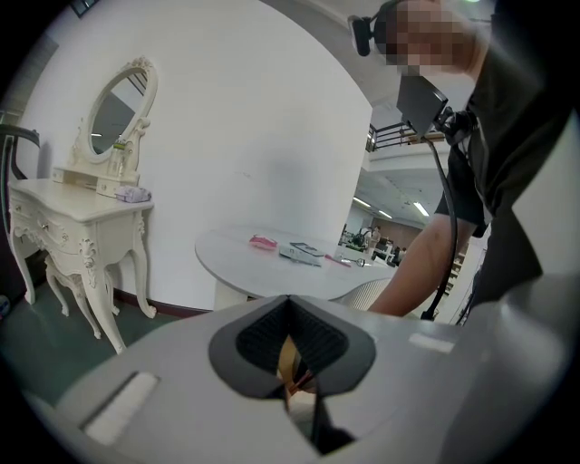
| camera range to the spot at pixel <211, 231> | 0.466 m. |
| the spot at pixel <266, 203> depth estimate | 0.767 m. |
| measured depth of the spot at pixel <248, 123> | 0.611 m. |
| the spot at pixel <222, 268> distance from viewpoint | 0.254 m. |
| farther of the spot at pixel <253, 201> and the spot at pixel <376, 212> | The spot at pixel <376, 212>. |
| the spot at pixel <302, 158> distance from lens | 0.770 m. |
